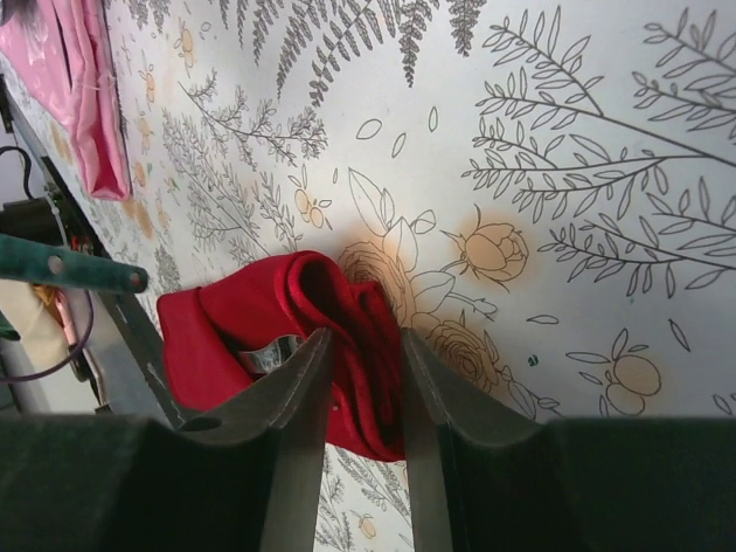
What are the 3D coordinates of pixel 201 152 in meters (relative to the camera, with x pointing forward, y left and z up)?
(0.239, 0.087, 0.064)

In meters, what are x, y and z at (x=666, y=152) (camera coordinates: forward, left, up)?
(0.087, -0.057, 0.024)

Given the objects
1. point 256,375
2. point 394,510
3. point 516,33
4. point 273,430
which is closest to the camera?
point 273,430

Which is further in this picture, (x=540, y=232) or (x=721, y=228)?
(x=540, y=232)

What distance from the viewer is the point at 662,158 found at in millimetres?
88

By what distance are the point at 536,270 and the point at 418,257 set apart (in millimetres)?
40

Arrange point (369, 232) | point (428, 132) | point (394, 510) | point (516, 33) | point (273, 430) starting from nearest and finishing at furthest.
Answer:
point (273, 430)
point (516, 33)
point (428, 132)
point (369, 232)
point (394, 510)

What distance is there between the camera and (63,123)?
0.41m

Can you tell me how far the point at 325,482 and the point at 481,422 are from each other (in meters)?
0.04

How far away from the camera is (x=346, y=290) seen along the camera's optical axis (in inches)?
6.19

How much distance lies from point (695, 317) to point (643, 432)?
0.07m

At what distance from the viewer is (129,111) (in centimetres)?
30.2

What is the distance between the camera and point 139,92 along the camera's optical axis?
0.913 ft

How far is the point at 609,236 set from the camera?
99 mm

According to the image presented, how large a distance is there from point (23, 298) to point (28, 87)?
573mm

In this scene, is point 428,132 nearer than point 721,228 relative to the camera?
No

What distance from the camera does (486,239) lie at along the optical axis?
0.405ft

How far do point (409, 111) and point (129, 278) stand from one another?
0.445 ft

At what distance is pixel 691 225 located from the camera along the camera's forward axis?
0.09 meters

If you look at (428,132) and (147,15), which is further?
(147,15)

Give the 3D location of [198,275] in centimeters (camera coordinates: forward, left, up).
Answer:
(29.4, 10.9, 0.0)

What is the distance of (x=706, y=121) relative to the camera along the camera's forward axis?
3.20 inches

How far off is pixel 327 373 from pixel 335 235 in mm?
79
